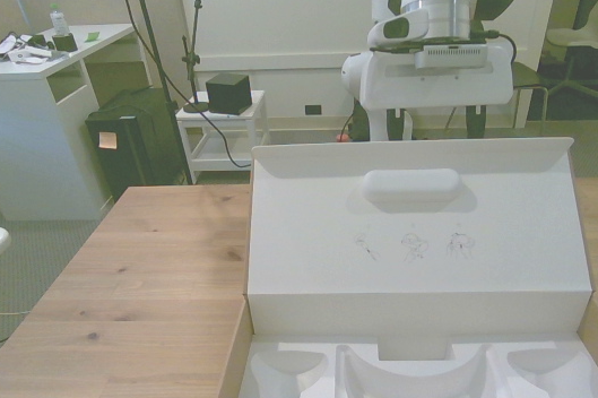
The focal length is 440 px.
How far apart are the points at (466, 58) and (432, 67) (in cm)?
4.4
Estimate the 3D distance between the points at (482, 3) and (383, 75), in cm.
19.0
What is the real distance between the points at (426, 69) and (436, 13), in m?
0.067
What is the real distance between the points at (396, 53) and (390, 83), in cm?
3.6
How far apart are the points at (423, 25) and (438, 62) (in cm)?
5.3
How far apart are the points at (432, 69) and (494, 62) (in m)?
0.081
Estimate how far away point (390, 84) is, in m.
0.569
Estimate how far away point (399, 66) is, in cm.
56.8
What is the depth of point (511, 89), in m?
0.578
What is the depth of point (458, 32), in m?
0.540
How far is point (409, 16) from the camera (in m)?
0.541
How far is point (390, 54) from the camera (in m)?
0.555
